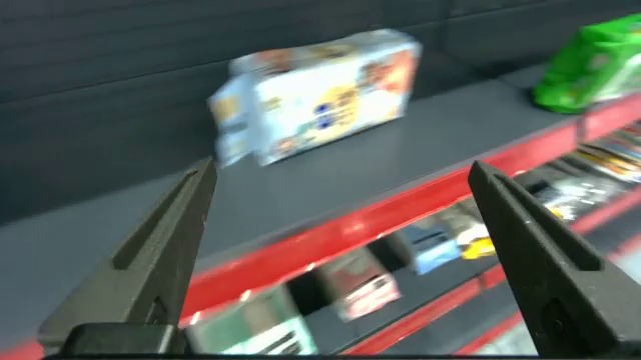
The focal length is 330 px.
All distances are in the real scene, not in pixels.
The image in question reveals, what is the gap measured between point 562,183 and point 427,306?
1.549 ft

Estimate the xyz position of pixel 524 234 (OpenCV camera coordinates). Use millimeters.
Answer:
(62, 14, 98)

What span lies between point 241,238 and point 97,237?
0.475 ft

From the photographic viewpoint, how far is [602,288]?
0.076m

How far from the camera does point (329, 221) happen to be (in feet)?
1.093

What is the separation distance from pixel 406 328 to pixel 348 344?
0.133m

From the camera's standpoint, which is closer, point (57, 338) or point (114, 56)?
point (57, 338)

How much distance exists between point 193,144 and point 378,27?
379 millimetres

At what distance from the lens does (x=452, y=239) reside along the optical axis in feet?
2.495

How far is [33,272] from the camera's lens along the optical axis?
0.295m

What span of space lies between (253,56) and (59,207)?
27.0 centimetres

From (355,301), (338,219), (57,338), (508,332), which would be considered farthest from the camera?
(508,332)

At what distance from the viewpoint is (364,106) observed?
1.341 feet

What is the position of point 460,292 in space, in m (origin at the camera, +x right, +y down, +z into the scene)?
(0.317, 0.232, 0.732)

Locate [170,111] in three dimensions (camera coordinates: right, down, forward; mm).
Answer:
(-223, -118, 491)

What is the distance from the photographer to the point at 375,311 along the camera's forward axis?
68.1 cm

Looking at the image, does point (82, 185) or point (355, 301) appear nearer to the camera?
point (82, 185)

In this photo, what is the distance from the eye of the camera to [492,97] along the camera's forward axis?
49.6 cm

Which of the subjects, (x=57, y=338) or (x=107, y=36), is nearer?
(x=57, y=338)

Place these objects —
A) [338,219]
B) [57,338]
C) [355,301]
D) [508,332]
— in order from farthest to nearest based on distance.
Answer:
[508,332] > [355,301] > [338,219] > [57,338]

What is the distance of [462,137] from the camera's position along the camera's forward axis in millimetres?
421

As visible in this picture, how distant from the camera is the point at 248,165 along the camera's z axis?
0.395 m
